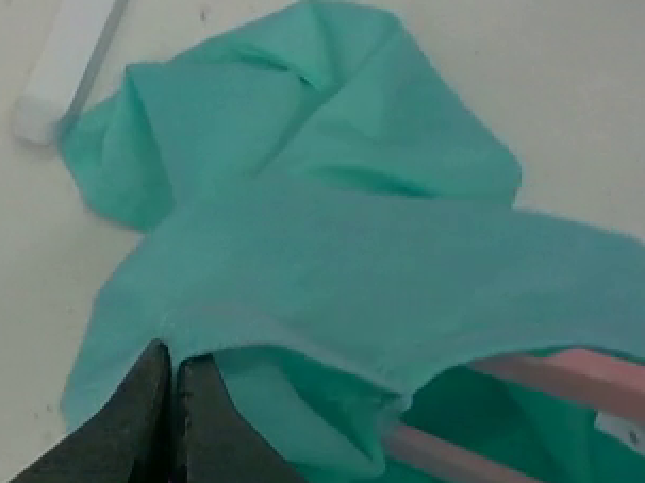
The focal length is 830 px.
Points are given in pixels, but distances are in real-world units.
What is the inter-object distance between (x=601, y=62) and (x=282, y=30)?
0.584 ft

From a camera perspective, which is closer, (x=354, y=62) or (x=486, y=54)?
(x=354, y=62)

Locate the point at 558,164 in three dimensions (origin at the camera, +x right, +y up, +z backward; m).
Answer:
(0.127, 0.041, -0.471)

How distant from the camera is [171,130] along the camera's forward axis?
17.29 inches

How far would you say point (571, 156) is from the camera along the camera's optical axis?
472 mm

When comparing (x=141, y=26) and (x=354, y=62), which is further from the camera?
(x=141, y=26)

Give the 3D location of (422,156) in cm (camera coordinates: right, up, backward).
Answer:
(4.9, 4.3, -42.8)

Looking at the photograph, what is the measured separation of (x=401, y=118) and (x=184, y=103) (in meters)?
0.115

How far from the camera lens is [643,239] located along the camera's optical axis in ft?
1.525

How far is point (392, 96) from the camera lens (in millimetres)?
438

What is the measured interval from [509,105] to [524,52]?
0.032 m

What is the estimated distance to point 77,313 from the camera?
0.454 metres

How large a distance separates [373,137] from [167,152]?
4.26 inches

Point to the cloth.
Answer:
[373, 256]

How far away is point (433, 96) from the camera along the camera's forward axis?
0.449 metres

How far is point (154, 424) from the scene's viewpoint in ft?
0.358

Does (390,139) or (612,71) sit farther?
(612,71)

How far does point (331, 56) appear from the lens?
1.447 feet
